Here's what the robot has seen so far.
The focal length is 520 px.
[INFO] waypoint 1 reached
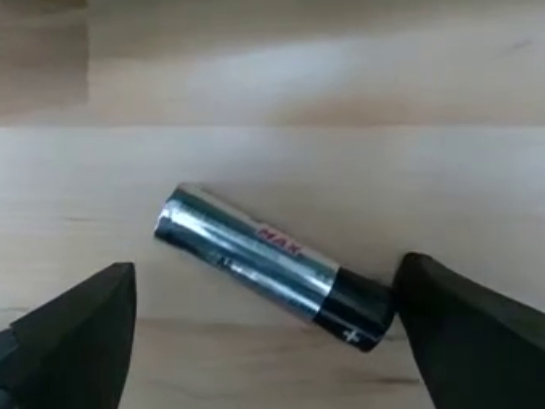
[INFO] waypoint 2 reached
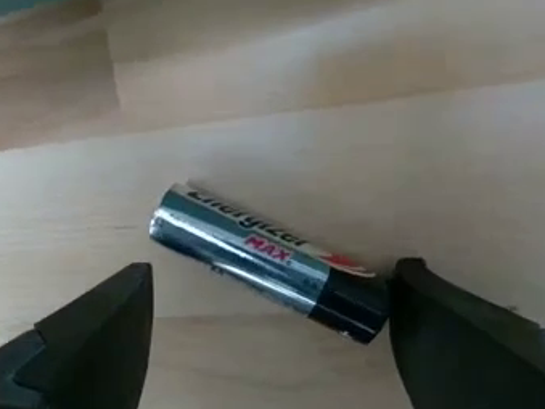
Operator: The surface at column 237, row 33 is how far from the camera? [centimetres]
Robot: The surface at column 237, row 33 sits about 9.6 centimetres away.
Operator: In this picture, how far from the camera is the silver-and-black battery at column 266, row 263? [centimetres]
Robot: About 9.5 centimetres.
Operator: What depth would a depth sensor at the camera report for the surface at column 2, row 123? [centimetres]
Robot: Approximately 10.9 centimetres.
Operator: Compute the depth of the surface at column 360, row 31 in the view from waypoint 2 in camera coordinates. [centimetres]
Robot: The depth is 9.3 centimetres.
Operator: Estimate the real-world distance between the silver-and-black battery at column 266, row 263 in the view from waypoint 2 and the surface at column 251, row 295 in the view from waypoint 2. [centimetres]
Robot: Roughly 1.7 centimetres.
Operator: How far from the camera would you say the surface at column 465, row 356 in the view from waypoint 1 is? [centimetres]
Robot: Somewhere near 8.7 centimetres.
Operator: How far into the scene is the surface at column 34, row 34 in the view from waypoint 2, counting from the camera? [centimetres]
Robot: Estimated at 10.2 centimetres.
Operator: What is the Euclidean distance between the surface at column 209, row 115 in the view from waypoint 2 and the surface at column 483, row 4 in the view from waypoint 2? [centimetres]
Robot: Just about 5.1 centimetres.
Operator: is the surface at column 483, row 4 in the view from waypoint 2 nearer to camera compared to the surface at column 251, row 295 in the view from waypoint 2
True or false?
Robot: True
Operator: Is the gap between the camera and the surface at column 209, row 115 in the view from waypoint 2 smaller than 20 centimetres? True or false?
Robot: True
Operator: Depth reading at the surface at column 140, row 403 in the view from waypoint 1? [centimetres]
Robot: The surface at column 140, row 403 in the view from waypoint 1 sits about 11.5 centimetres away.
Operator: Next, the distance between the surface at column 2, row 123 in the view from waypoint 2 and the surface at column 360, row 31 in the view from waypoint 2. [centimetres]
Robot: Somewhere around 7.7 centimetres.
